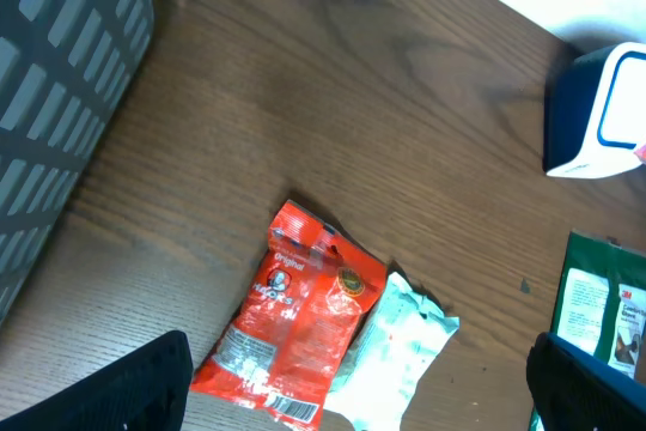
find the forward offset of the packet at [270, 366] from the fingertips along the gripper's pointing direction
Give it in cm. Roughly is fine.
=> 15 centimetres
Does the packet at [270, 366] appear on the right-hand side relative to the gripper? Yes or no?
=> no
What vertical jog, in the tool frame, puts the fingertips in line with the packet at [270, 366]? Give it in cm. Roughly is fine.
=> 16 centimetres down
